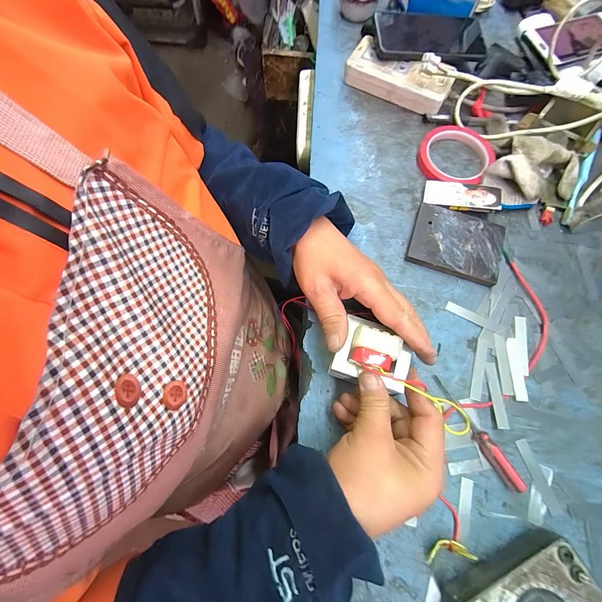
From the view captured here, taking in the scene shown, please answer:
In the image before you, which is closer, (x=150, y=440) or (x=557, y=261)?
(x=150, y=440)

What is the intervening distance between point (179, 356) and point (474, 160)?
44.8cm

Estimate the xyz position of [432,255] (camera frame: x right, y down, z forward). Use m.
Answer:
(0.154, -0.054, 0.341)

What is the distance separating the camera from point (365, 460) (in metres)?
0.212

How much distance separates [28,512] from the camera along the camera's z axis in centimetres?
12.4

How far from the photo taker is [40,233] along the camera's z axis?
132 mm

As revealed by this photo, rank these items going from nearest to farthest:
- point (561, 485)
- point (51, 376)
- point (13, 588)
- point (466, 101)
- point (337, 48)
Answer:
point (51, 376), point (13, 588), point (561, 485), point (466, 101), point (337, 48)

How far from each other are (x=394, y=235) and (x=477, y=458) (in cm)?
25.6

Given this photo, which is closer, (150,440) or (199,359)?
(150,440)

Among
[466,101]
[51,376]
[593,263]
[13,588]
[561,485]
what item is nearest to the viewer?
[51,376]

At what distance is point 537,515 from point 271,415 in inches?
10.75

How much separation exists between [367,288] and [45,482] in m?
0.228

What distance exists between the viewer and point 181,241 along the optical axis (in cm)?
20.5

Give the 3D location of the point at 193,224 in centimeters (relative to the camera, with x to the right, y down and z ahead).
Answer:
(-8.1, -5.7, 21.9)

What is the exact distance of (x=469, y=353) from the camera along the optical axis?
1.050 feet

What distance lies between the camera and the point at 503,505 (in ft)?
0.897

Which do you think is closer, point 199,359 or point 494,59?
point 199,359

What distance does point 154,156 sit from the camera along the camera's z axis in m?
0.201

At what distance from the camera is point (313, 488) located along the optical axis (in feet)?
0.668

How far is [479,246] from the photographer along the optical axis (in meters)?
0.347

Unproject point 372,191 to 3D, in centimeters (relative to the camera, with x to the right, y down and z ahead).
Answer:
(9.5, -14.5, 38.4)

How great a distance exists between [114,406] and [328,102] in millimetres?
477

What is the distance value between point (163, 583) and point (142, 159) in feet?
0.934
